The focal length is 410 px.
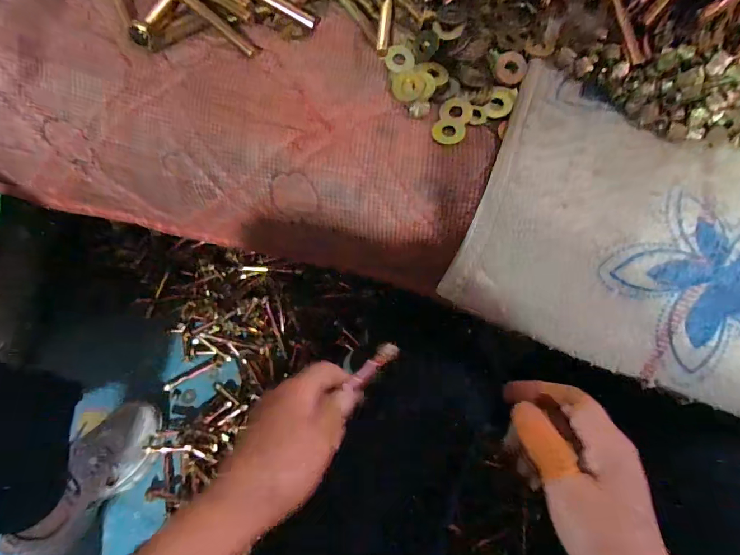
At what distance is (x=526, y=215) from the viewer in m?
0.283

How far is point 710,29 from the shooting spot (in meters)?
0.321

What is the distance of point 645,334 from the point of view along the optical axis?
11.23 inches

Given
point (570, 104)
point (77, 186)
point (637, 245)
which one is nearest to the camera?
point (637, 245)

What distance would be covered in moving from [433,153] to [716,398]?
0.856 ft

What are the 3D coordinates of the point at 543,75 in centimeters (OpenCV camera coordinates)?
(13.5, -15.7, 31.7)

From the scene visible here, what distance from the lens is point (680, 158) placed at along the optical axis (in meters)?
0.306

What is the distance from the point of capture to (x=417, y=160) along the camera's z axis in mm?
297

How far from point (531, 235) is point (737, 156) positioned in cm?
17.6

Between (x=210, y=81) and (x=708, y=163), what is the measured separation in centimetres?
38.0

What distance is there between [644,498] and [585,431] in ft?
0.140

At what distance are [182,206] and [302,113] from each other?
0.137 meters

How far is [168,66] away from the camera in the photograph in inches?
12.18

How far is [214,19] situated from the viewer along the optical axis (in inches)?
12.48

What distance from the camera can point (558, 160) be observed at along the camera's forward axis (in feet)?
0.975

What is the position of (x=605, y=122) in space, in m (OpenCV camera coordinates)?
(0.180, -0.118, 0.310)

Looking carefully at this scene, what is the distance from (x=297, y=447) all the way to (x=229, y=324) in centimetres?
50.3

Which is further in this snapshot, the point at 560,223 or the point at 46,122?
the point at 46,122

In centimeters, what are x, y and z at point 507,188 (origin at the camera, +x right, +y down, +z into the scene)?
(9.7, -6.3, 28.7)

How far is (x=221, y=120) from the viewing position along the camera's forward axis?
303 mm

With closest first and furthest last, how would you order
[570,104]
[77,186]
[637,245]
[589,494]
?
[589,494] < [637,245] < [570,104] < [77,186]

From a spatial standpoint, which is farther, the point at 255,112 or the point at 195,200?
the point at 195,200
